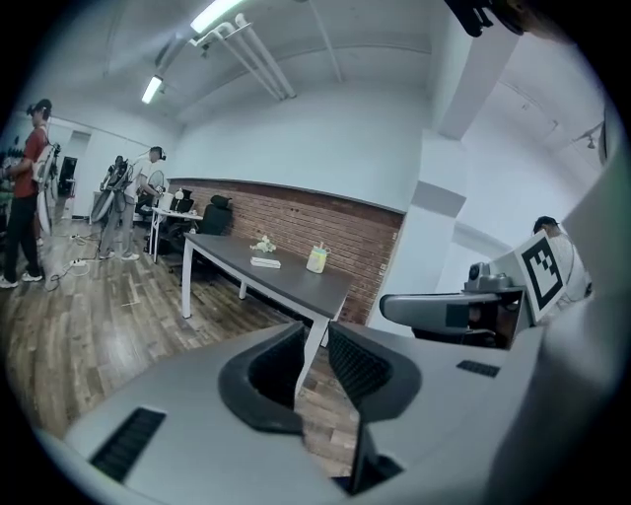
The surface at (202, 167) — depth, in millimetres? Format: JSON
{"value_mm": 2093}
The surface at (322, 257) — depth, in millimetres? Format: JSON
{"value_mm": 995}
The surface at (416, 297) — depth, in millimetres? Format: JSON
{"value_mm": 109}
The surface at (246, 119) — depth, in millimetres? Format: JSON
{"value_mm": 1754}
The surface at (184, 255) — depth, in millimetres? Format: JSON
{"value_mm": 933}
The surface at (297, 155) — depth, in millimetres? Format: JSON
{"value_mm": 1463}
